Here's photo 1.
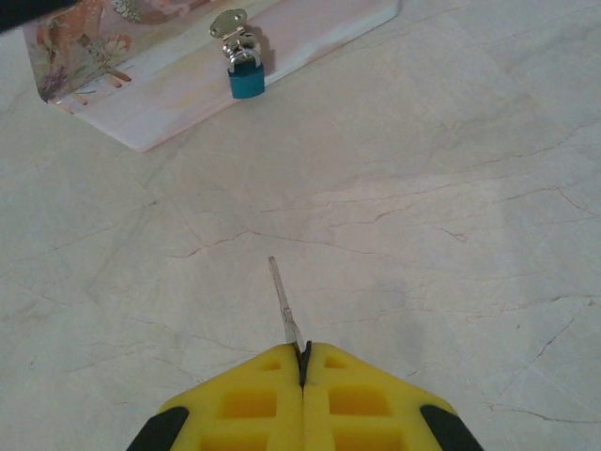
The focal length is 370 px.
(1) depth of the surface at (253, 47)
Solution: Roughly 0.235 m from the viewpoint.
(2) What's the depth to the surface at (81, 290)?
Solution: Estimated at 0.292 m.
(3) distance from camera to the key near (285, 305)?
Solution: The key near (285, 305) sits about 0.253 m away.
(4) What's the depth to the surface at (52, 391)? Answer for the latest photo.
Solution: 0.282 m.
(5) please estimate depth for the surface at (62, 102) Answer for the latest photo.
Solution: 0.220 m.
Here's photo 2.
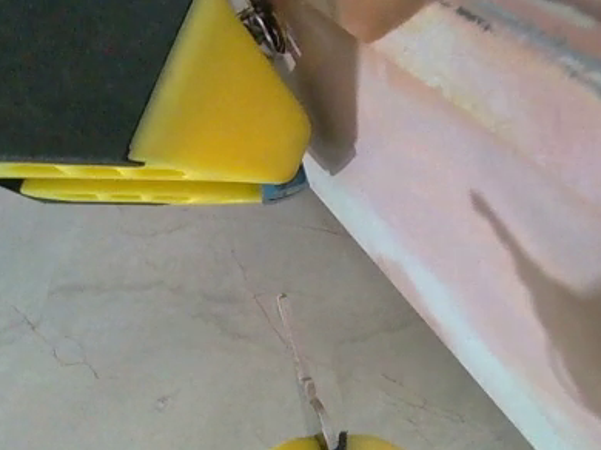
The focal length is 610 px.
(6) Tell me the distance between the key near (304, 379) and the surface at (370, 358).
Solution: They're about 0.025 m apart.
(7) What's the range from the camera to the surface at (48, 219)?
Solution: Approximately 0.320 m.
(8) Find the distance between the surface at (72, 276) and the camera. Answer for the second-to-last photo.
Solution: It's about 0.296 m away.
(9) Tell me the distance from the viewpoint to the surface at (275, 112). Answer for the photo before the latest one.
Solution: About 0.281 m.
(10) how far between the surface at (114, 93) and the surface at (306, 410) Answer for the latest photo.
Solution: I'd say 0.137 m.
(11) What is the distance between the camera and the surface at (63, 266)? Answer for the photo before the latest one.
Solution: Somewhere near 0.300 m.
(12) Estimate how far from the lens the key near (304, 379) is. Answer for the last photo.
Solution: 0.214 m.
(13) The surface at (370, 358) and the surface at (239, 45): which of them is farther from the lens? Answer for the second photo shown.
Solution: the surface at (370, 358)
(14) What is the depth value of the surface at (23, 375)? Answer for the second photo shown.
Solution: It's roughly 0.269 m from the lens.
